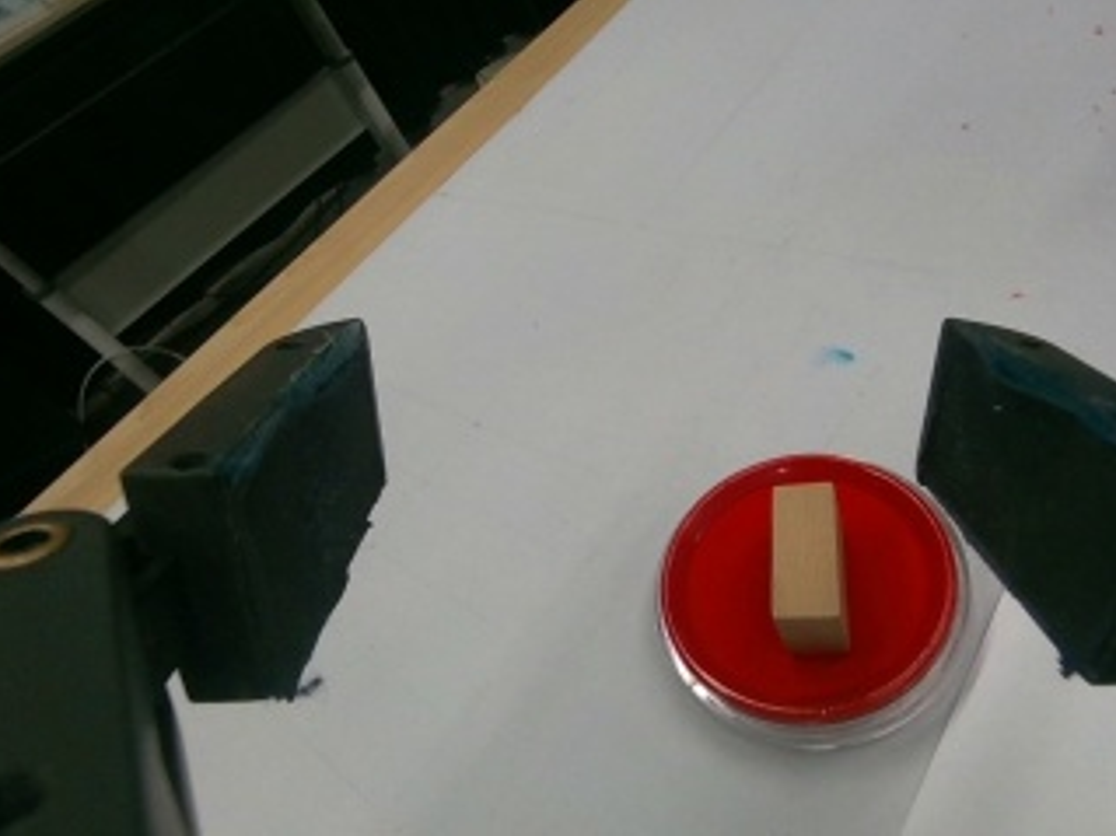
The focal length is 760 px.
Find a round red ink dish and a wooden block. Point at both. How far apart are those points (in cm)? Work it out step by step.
Round red ink dish: at (809, 701), depth ≈ 17.7 cm
Wooden block: at (809, 610), depth ≈ 16.7 cm
Offset in the image plane ≈ 2.4 cm
Depth offset = 17.7 - 16.7 = 1.0 cm
Total distance = √(offset in the image plane² + depth offset²) = √(2.4² + 1.0²) = 2.6 cm
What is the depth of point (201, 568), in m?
0.072
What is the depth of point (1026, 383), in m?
0.086
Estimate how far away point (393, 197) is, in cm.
48.2
